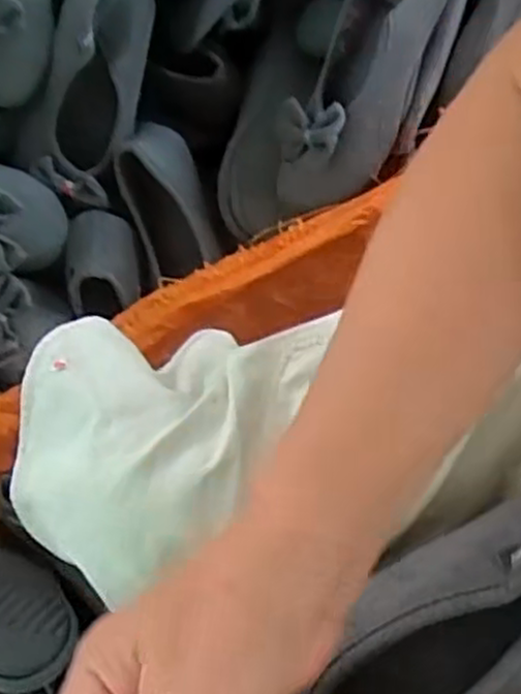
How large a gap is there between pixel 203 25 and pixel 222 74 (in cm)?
4.7

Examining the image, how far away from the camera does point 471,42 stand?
676mm

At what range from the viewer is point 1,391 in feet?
2.31

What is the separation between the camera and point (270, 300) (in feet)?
2.19

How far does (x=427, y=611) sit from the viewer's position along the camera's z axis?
1.082 ft

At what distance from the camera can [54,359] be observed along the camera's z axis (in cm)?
43.4

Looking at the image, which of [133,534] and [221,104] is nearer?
[133,534]

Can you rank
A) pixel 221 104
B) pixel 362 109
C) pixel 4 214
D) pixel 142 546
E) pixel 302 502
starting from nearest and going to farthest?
pixel 302 502 < pixel 142 546 < pixel 362 109 < pixel 4 214 < pixel 221 104

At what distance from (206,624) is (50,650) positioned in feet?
1.21

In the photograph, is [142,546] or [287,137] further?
[287,137]

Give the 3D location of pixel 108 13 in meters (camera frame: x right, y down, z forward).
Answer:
(-0.127, -0.277, 0.658)

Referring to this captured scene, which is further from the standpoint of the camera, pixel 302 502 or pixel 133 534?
pixel 133 534

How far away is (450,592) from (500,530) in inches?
1.55

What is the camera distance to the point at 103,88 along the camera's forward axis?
67.2cm

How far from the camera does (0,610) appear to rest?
584mm

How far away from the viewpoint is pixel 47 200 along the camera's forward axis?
0.71 m

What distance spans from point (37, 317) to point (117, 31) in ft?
0.85

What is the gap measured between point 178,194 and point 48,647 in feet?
1.27

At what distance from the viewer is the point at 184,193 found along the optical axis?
2.318 ft

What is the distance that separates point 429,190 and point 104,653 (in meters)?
0.20

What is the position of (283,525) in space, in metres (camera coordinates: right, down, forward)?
(0.007, 0.058, 0.257)

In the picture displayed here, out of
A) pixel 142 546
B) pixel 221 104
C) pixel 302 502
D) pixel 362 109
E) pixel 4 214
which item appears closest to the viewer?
pixel 302 502

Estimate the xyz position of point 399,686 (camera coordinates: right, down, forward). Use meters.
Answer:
(0.063, 0.155, 0.360)
